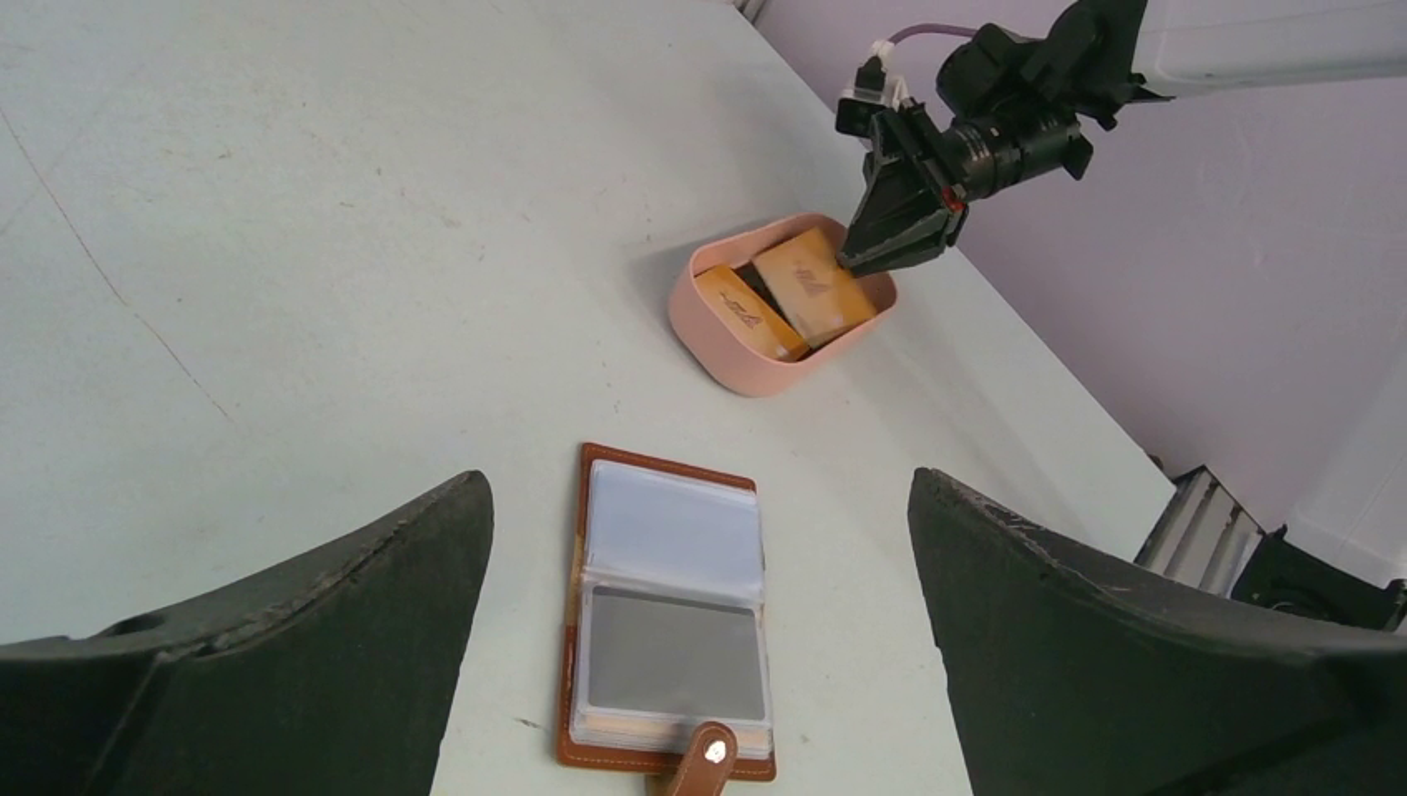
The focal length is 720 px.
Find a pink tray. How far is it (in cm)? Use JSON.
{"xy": [745, 372], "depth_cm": 43.8}
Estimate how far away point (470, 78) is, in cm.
51.8
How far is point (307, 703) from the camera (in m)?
0.08
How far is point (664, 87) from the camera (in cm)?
64.2
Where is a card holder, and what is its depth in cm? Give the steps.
Position in the image: (666, 571)
Opposite edges: (566, 604), (761, 618)
Span in pixels = √((761 - 566)² + (618 - 604)²) = 196 px
Actual span ≈ 9.8 cm
Depth = focal length · actual span / span in pixels = 720 · 9.8 / 196 = 36.0 cm
